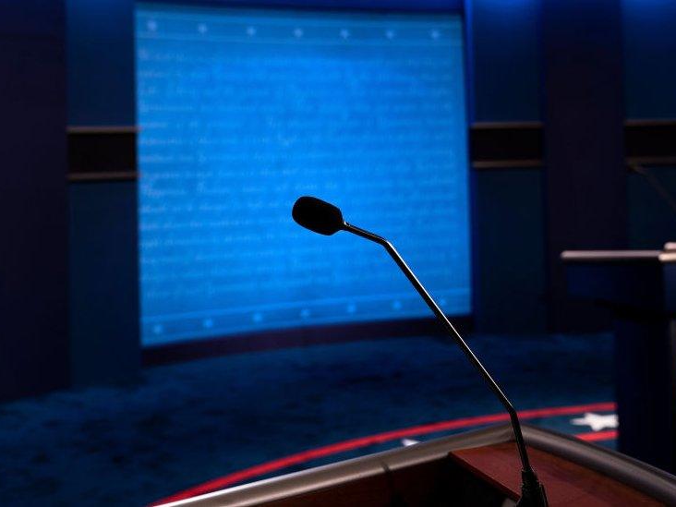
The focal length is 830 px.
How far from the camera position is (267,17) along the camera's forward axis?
6281mm

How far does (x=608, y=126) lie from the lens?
21.7ft

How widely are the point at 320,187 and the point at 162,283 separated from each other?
1400 millimetres

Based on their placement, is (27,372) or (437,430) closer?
(437,430)

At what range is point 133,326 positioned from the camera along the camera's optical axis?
5666 mm

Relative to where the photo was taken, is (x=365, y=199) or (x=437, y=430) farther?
(x=365, y=199)

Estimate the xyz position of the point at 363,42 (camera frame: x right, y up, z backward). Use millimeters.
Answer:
(200, 1651, -6532)

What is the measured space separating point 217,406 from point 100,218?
1.61 m

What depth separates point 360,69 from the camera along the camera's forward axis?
257 inches

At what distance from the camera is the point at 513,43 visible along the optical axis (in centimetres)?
662

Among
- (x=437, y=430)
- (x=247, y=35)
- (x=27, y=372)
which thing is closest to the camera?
(x=437, y=430)

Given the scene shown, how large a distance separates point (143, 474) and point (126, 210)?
2443mm

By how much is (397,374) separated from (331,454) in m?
1.72

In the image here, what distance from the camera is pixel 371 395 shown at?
485cm

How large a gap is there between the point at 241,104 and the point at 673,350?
4.16m

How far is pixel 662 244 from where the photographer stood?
6769 millimetres

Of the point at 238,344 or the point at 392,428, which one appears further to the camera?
the point at 238,344

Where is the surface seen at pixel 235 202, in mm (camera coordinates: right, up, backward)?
(-761, 376, -6199)

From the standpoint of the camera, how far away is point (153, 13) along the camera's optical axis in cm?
587

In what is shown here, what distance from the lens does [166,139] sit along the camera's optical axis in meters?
5.91

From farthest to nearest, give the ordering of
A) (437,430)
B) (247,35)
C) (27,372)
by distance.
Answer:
(247,35), (27,372), (437,430)

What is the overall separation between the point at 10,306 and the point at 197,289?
4.54 feet

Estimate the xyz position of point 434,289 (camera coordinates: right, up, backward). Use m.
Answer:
(0.78, -0.29, -6.72)
